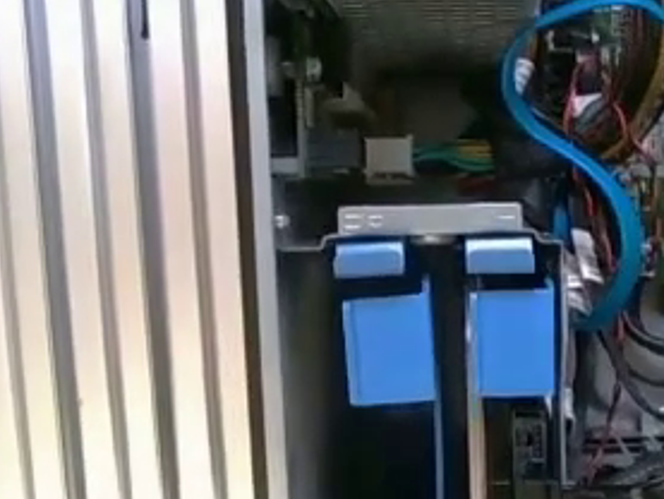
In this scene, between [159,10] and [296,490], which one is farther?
[159,10]

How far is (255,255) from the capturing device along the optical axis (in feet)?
0.729

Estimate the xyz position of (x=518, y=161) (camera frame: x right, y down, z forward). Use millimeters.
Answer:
(60, -28, 303)

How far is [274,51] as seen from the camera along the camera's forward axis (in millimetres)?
231

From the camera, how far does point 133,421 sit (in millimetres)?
400

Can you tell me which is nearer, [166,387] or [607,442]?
[607,442]

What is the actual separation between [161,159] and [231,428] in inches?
4.40

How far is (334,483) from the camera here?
31.1 centimetres

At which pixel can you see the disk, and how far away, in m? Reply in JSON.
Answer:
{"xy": [521, 346], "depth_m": 0.225}

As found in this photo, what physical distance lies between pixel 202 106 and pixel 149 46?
3.1 cm

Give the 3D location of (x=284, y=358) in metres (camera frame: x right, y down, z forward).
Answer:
(-0.011, 0.025, 0.224)

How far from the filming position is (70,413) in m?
0.402

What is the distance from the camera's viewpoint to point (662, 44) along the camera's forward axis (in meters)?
0.283

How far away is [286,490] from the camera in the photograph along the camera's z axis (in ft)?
0.734

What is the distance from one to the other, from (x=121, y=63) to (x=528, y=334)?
0.234 meters

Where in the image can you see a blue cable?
[598,176]

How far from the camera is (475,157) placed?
0.301m

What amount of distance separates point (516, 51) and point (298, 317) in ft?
0.312

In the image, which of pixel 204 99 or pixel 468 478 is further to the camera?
pixel 204 99
